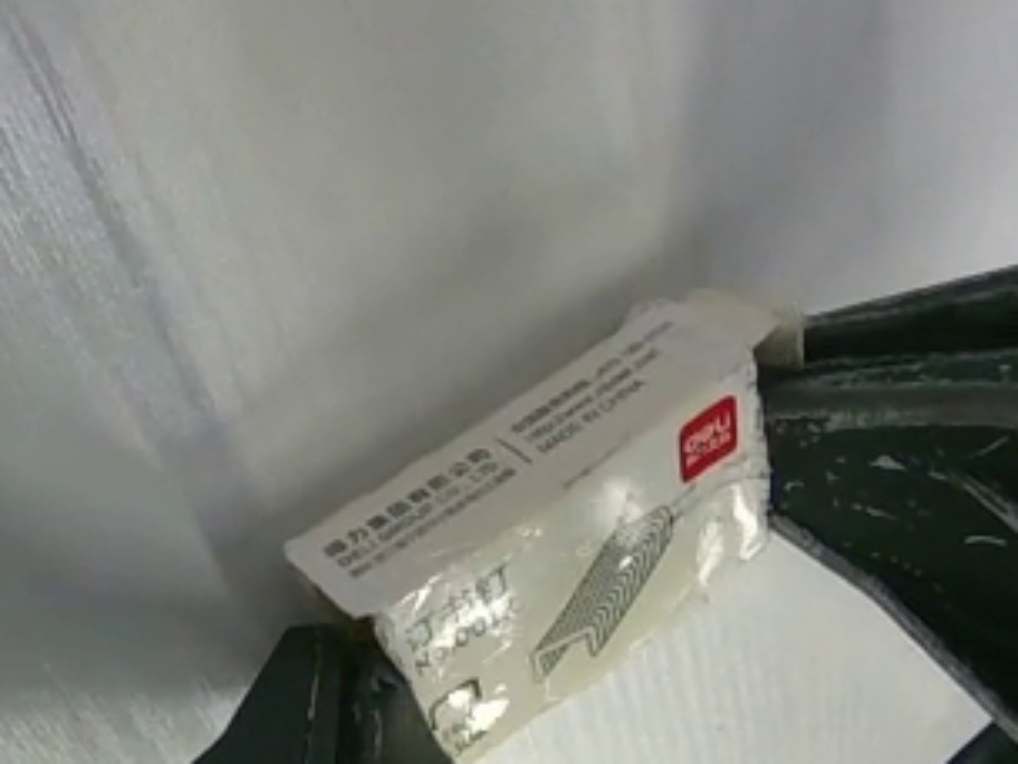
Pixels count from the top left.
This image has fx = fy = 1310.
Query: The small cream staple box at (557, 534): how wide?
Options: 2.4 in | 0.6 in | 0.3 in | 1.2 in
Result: 1.2 in
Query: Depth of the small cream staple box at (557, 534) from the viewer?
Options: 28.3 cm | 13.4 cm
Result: 13.4 cm
